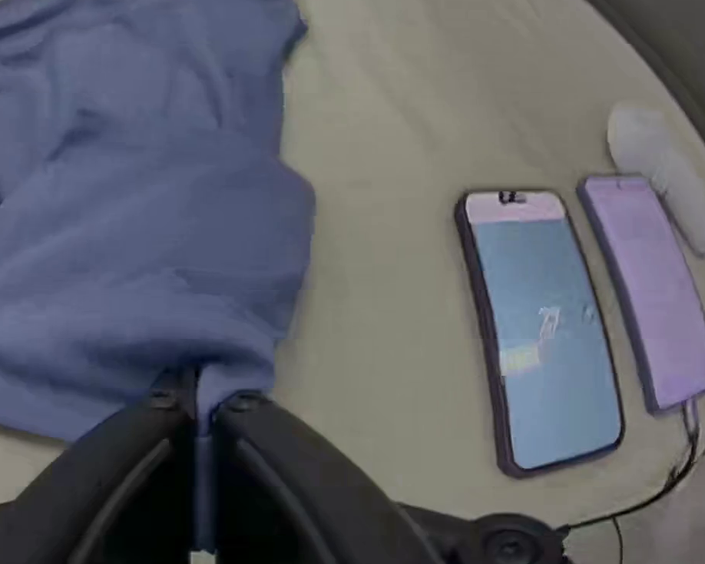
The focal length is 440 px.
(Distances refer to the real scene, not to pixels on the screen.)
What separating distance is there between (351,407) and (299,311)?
5.6cm

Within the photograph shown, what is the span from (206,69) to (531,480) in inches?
13.04

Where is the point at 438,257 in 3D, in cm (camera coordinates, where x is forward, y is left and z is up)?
(25.7, -5.0, 1.3)

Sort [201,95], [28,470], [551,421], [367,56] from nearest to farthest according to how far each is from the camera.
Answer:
[28,470] < [551,421] < [201,95] < [367,56]

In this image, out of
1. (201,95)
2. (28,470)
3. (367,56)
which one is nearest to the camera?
(28,470)

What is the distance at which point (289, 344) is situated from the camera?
0.715 feet

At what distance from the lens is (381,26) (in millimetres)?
363

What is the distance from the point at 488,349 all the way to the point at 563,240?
0.304ft

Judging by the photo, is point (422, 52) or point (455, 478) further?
point (422, 52)

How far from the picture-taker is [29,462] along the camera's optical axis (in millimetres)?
159

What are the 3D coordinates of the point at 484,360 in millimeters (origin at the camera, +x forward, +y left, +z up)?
(233, -72, -43)

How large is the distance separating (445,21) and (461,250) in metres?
0.265

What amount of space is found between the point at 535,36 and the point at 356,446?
42.8cm

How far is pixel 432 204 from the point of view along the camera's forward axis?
0.898ft

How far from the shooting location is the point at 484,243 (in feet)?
0.849

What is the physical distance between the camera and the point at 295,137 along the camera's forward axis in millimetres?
280

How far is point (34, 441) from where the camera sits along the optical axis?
0.156 meters

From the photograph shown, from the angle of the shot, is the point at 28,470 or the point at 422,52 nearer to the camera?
the point at 28,470

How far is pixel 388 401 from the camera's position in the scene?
0.704 feet

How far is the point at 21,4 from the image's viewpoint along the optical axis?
29.3cm

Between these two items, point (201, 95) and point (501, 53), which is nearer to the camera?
point (201, 95)

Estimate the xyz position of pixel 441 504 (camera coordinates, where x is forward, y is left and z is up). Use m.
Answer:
(0.197, -0.049, -0.105)

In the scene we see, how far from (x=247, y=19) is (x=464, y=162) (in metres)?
0.215
